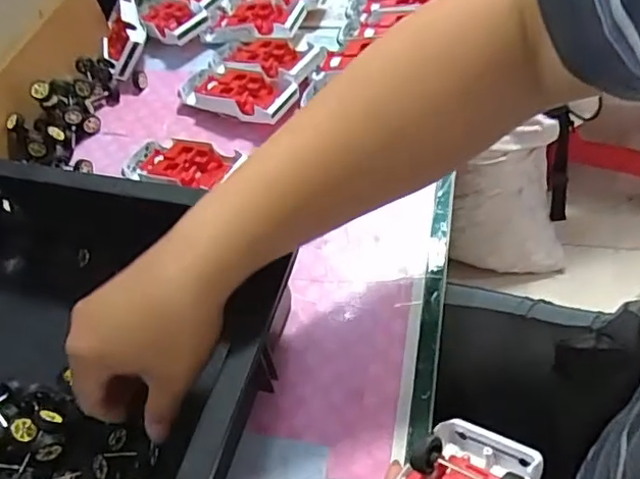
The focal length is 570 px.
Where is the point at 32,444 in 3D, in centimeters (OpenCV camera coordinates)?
(-18.4, 13.1, 36.3)

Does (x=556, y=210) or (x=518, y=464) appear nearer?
(x=518, y=464)

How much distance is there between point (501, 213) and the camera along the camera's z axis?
1127mm

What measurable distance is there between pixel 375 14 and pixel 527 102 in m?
0.352

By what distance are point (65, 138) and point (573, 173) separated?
1.123m

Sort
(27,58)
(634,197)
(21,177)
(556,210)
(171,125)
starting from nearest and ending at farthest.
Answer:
(21,177) → (171,125) → (27,58) → (556,210) → (634,197)

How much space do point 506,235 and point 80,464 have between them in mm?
978

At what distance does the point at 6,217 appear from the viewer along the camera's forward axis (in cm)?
48.7

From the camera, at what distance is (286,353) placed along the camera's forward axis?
425 mm

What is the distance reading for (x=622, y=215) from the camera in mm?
1331

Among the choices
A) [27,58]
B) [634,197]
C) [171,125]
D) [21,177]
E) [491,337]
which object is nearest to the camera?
[21,177]

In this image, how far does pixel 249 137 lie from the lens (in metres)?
0.563

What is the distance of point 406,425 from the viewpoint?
15.02 inches

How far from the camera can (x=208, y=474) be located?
0.295 meters

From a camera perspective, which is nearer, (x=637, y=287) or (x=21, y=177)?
(x=21, y=177)

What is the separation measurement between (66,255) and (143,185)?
0.431ft

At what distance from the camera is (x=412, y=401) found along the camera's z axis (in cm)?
39.2

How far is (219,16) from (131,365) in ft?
1.571

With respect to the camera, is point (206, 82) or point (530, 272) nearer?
point (206, 82)

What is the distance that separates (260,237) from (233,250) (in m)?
0.017

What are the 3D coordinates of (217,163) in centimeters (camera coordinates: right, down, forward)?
(-9.3, -6.9, 51.8)

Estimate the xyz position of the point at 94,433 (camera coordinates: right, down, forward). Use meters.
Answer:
(-0.152, 0.131, 0.384)

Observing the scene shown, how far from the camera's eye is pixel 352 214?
35.1cm
